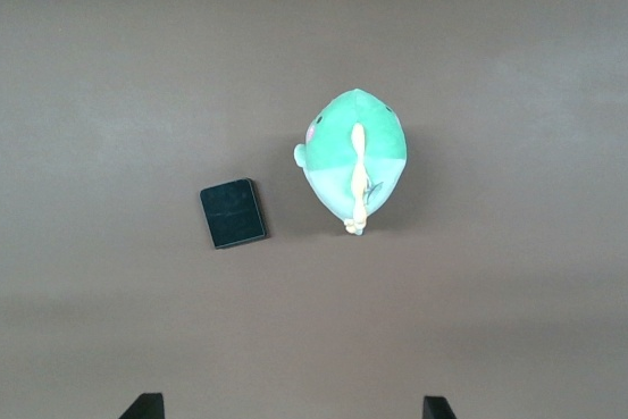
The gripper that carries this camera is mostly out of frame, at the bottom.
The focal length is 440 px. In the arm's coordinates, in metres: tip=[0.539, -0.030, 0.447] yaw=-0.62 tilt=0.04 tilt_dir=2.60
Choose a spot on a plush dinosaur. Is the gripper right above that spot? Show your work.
Plush dinosaur: at (352, 157)
Where the gripper would land: (328, 251)
Error right in the image ≈ 0.029 m
Error up in the image ≈ 0.113 m
Image right, in the arm's axes = (cos(yaw), sin(yaw)) = (cos(-0.62), sin(-0.62)) = (0.814, -0.581)
Image up, in the arm's axes = (-sin(yaw), cos(yaw)) = (0.581, 0.814)
Move = error right × image right + error up × image up = 0.029 × (0.814, -0.581) + 0.113 × (0.581, 0.814) = (0.089, 0.075) m
New position = tip + move = (0.539, -0.030) + (0.089, 0.075) = (0.628, 0.045) m
Length of the move = √(0.089² + 0.075²) = 0.116 m
Lined up (within 0.02 m)? 0.116 ≥ 0.02, so no
